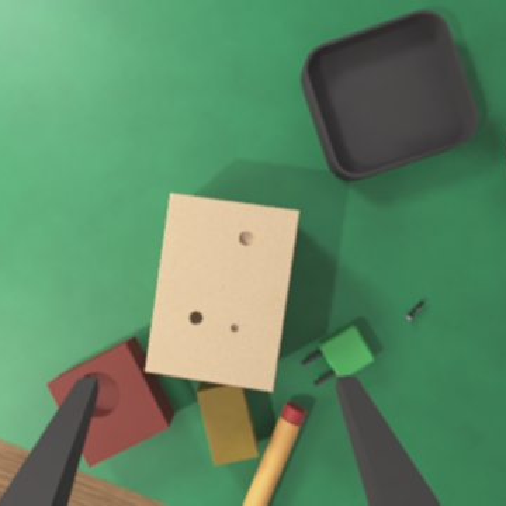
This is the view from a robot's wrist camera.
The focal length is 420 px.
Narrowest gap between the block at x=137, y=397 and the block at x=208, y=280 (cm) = 1.4
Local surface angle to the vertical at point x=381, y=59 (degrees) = 90
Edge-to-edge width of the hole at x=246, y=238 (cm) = 1.0
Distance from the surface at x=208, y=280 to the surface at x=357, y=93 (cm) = 19.7
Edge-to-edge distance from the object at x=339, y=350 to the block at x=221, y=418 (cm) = 5.0
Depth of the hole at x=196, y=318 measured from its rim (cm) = 0.9
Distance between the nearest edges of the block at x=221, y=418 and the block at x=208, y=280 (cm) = 0.8
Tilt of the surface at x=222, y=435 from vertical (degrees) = 90
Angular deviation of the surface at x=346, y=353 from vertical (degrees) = 90
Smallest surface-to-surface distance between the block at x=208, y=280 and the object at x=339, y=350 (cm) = 2.6
